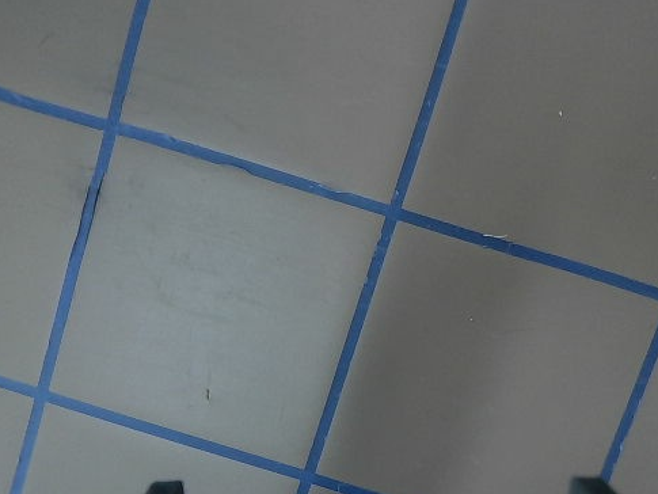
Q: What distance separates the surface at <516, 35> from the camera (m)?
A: About 0.499 meters
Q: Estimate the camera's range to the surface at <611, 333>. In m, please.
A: About 0.518 meters
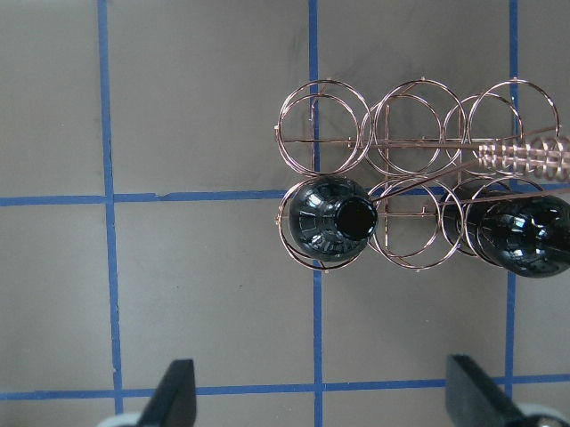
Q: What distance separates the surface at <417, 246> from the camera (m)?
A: About 0.496 meters
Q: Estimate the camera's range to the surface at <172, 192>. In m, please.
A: About 0.485 meters
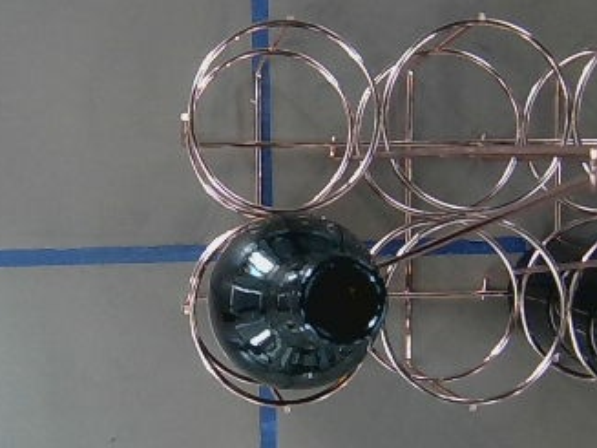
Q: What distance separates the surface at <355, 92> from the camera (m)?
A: About 0.504 meters
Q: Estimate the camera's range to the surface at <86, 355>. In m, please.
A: About 0.482 meters
